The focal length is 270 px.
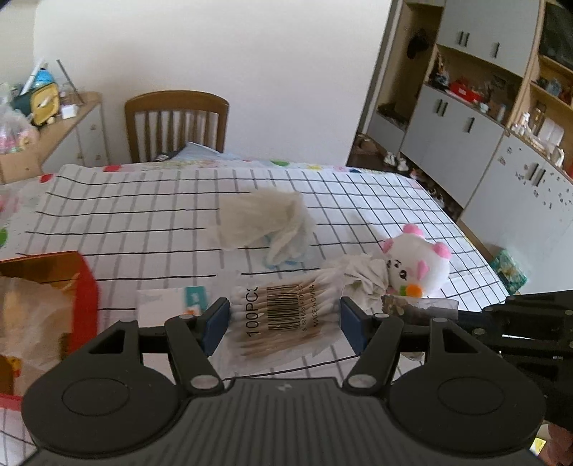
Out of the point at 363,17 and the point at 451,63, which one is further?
the point at 451,63

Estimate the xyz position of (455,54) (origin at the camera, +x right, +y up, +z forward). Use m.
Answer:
(1.615, 1.731, 1.671)

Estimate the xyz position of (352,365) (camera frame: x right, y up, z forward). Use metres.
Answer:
(0.080, -0.147, 0.282)

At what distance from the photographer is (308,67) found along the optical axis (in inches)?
41.35

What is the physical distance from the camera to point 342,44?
993 mm

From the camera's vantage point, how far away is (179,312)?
0.274 meters

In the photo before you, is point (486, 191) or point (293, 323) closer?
point (293, 323)

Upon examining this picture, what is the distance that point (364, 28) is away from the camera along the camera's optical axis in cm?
94.7

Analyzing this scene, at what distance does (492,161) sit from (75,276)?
2.361 m

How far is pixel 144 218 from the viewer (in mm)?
401

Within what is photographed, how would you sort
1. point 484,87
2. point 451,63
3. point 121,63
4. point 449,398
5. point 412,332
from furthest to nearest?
point 451,63 → point 484,87 → point 121,63 → point 412,332 → point 449,398

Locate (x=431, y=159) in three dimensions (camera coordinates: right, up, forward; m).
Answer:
(1.384, 0.750, 2.172)

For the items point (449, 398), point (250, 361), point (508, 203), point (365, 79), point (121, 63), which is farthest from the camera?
point (508, 203)

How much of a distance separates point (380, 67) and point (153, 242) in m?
3.131

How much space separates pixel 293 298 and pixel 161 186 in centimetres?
41.6

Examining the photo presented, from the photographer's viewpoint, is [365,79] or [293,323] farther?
[365,79]

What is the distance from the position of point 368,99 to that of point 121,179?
9.987 feet

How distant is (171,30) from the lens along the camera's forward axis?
75.9 centimetres

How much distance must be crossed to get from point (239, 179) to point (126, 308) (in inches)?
13.16

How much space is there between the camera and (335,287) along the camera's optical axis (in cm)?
15.9

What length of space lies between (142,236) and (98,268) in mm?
87

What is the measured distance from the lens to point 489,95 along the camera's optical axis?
1596mm

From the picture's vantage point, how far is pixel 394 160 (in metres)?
2.551
